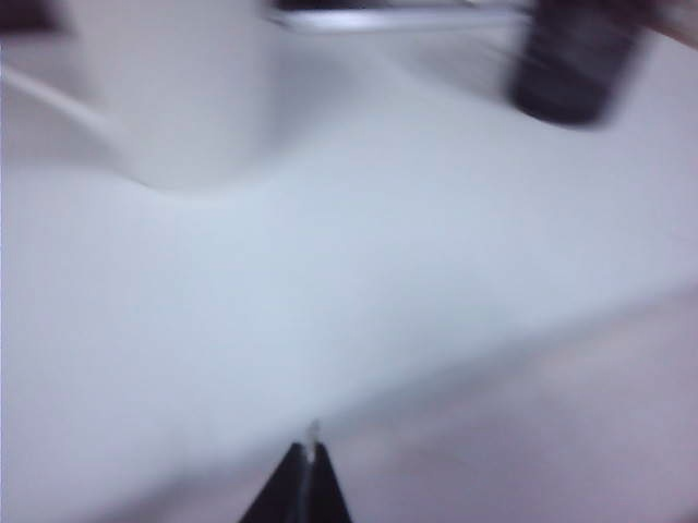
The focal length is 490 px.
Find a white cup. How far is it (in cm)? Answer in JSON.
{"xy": [180, 65], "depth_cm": 18.7}
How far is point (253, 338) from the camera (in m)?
0.18
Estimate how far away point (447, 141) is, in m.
0.29
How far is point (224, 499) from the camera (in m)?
0.14
